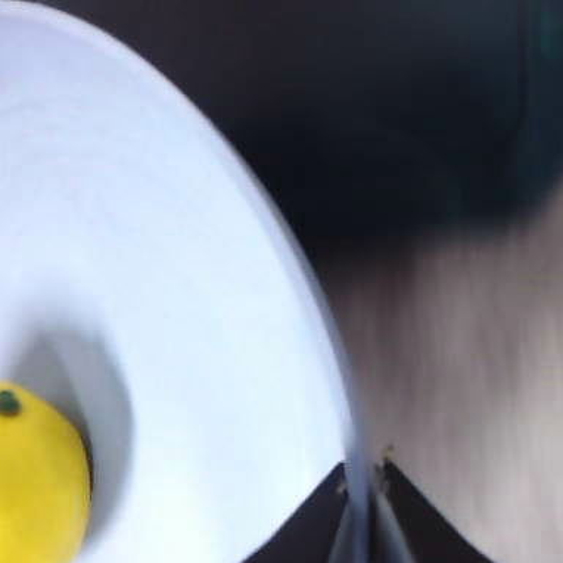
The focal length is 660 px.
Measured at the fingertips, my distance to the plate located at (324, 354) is 3 centimeters.
